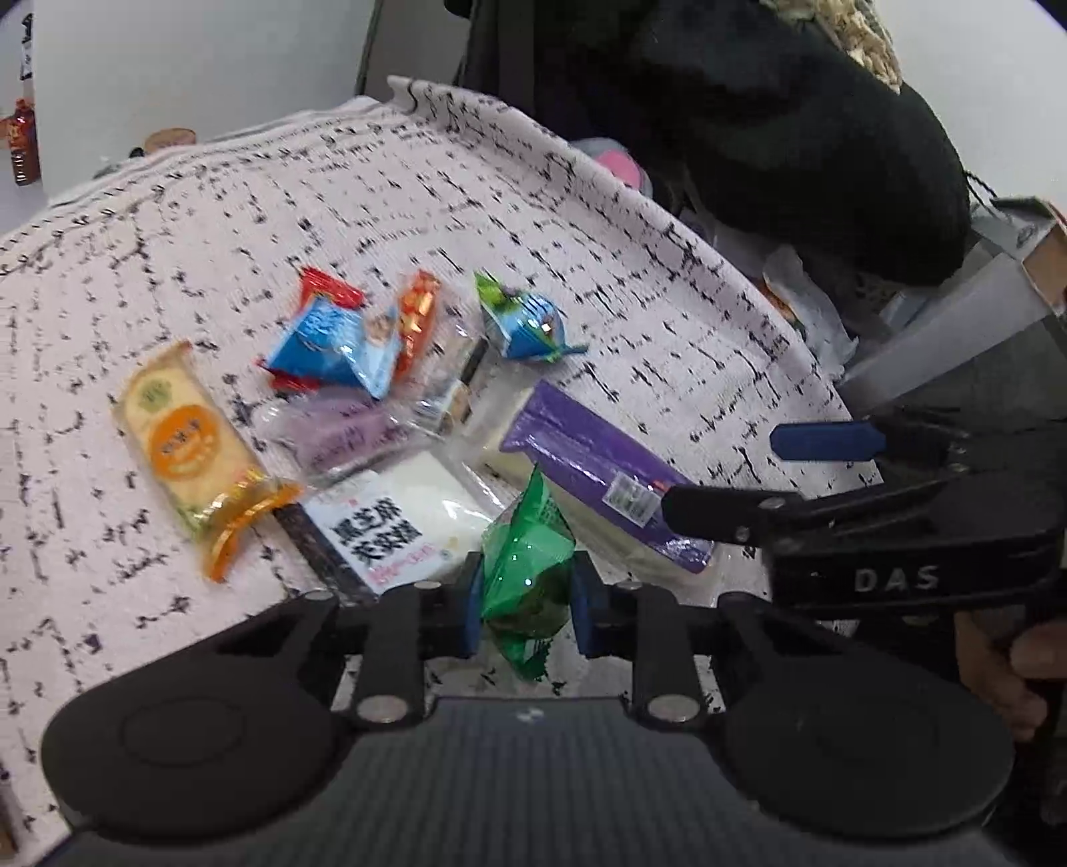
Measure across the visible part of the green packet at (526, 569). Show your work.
Real size ≈ 5.8 cm
Opposite edges: (515, 671), (538, 468)
Size in pixels = √((538 − 515)² + (671 − 468)²) = 204 px
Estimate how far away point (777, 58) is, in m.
0.263
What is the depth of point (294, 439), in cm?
17.6
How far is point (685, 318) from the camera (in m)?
0.297
